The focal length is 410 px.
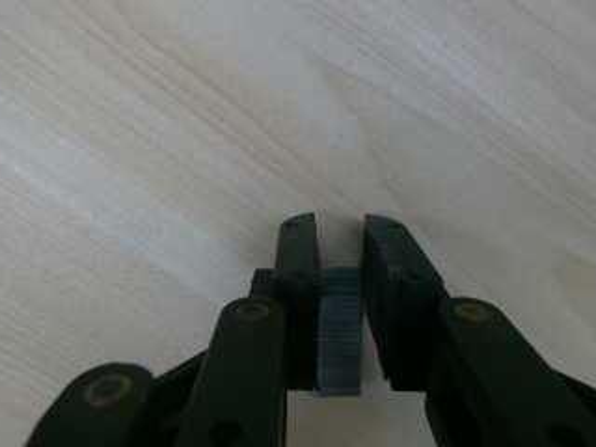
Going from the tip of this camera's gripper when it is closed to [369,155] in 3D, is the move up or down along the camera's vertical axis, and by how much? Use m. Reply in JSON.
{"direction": "up", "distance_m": 0.025}

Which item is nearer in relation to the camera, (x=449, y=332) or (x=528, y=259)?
(x=449, y=332)

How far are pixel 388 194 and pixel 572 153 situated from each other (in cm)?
5.3

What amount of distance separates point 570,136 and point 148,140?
11.5 cm

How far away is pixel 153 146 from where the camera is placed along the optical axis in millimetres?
107

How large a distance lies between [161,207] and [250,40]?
1.95 inches

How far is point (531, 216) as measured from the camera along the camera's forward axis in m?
0.11

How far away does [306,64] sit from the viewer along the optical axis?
0.10 metres

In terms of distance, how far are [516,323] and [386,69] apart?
0.269 feet

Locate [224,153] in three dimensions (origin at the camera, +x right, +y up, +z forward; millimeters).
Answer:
(-19, 19, 108)

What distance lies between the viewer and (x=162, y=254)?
0.362 feet

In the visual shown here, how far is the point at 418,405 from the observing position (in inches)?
4.69

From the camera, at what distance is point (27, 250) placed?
109 millimetres

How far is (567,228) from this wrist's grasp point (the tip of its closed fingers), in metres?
0.07

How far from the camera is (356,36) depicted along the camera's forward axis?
10.5 cm

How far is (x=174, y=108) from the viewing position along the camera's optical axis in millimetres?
106

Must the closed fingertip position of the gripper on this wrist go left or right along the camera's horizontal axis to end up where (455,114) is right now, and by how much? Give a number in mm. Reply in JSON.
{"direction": "right", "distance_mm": 32}

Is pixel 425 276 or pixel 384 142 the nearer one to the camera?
pixel 425 276

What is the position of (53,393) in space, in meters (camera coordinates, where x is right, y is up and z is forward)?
(-0.069, -0.048, 0.115)

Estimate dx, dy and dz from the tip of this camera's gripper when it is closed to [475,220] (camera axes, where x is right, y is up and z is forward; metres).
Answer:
(0.039, 0.007, 0.000)

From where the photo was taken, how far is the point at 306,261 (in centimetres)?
7.8

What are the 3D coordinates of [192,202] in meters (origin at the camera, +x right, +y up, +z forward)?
(-0.028, 0.006, 0.109)

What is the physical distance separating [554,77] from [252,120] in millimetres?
83

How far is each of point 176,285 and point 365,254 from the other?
54 mm
